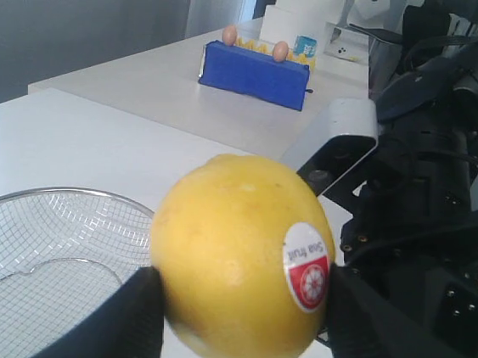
[INFO] the blue box_width: 0.11 m
[INFO] physical length of the blue box: 0.28 m
[INFO] measured depth of the blue box: 1.09 m
[INFO] depth of the lemon: 0.10 m
